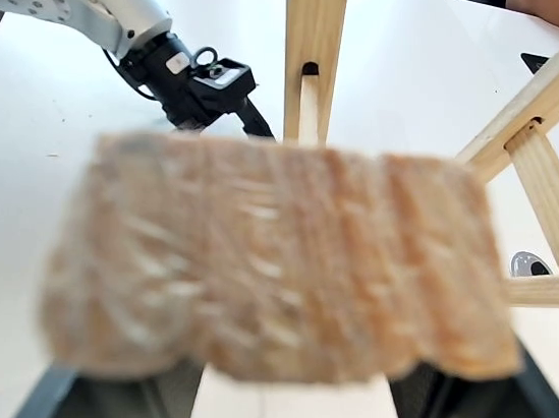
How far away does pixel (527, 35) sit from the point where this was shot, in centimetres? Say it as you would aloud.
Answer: Fifty-seven centimetres.
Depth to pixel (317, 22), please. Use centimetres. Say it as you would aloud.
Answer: Twelve centimetres.
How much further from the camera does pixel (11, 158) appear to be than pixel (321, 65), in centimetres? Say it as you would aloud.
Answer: Fourteen centimetres.
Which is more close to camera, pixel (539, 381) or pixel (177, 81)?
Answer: Pixel (539, 381).
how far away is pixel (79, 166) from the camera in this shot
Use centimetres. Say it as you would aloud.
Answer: Twenty-eight centimetres.
